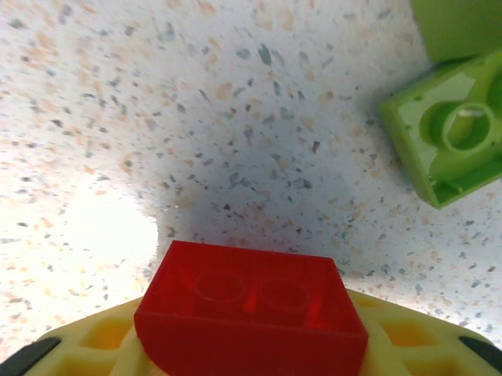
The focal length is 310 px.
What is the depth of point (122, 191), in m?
0.10
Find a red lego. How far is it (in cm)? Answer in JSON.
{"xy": [223, 311], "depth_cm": 7.4}
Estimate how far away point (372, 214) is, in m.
0.10
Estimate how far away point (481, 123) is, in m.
0.08
